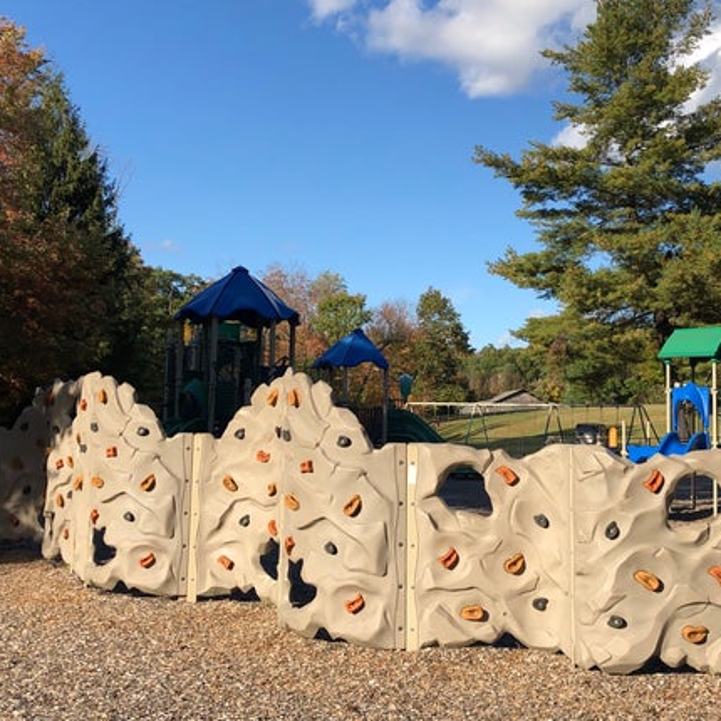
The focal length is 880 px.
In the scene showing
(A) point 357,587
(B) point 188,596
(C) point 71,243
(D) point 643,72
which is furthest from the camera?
(D) point 643,72

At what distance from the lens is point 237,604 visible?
8.43 metres

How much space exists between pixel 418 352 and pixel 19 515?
131 ft

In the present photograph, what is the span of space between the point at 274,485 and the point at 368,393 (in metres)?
36.4

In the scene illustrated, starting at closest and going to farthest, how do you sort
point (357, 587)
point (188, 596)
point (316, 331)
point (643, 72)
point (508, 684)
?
point (508, 684) → point (357, 587) → point (188, 596) → point (643, 72) → point (316, 331)

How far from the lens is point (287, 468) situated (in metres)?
7.41

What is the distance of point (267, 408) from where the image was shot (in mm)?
8389

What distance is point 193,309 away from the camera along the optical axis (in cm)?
1866

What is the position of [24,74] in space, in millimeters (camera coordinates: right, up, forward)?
(-8677, 7387, 23053)

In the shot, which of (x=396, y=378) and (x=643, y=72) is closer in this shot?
(x=643, y=72)

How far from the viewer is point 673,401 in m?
15.4

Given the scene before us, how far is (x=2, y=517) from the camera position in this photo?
1168 cm

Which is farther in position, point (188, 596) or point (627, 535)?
point (188, 596)

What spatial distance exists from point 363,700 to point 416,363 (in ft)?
148

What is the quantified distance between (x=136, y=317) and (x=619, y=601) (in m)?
23.8

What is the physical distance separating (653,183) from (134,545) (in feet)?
69.2

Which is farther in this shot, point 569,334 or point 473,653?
point 569,334

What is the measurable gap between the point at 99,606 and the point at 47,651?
1645 mm

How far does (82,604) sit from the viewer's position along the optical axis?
8.37 meters

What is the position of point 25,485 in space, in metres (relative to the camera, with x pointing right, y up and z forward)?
(-4.37, -1.63, 11.71)

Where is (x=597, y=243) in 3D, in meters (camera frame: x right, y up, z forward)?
(6.96, 3.42, 25.66)

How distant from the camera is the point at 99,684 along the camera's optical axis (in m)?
5.79

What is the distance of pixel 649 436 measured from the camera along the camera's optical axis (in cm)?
2955
